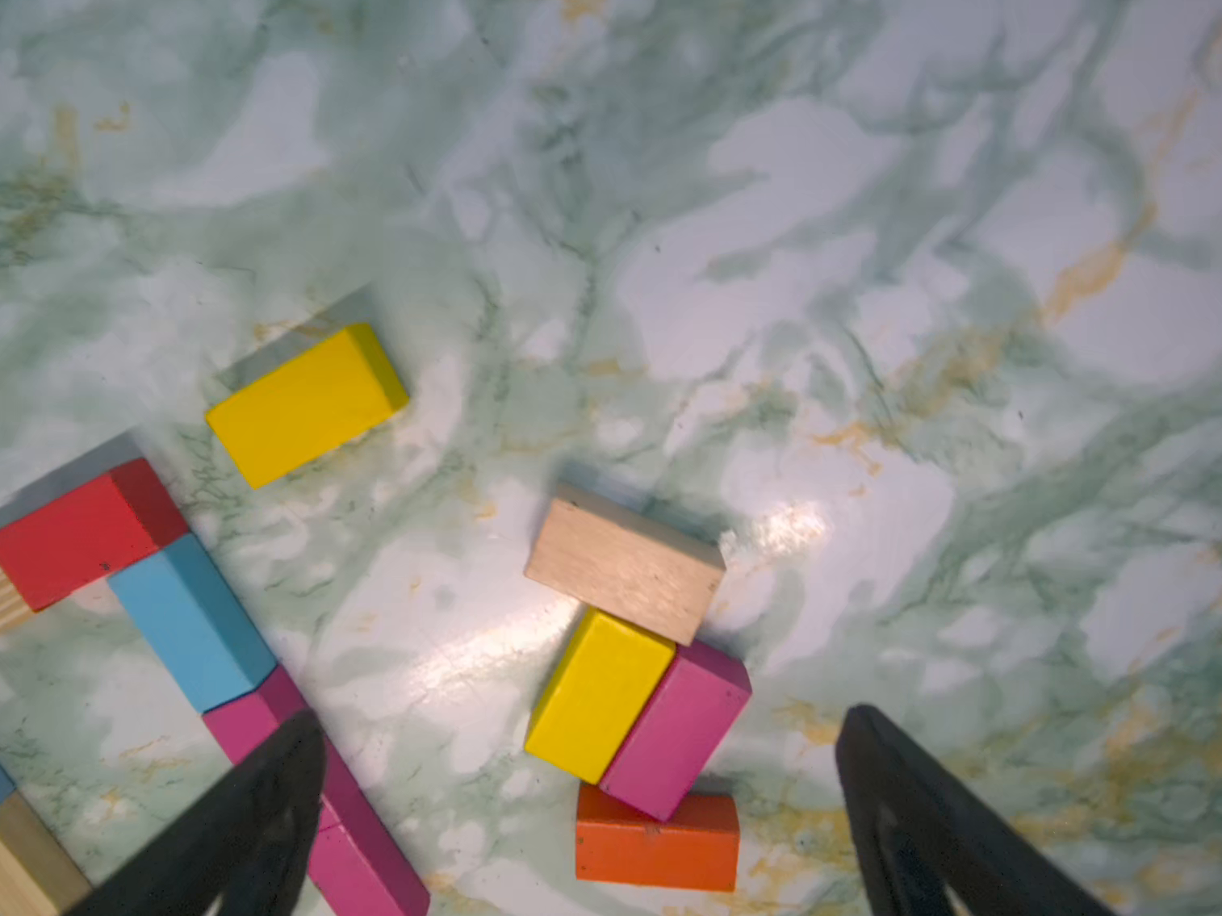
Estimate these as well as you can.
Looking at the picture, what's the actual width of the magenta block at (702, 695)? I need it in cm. 2.8
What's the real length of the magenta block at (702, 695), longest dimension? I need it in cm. 6.3
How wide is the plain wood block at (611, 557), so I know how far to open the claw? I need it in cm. 3.2
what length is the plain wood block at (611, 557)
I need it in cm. 5.9
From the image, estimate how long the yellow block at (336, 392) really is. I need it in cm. 6.0
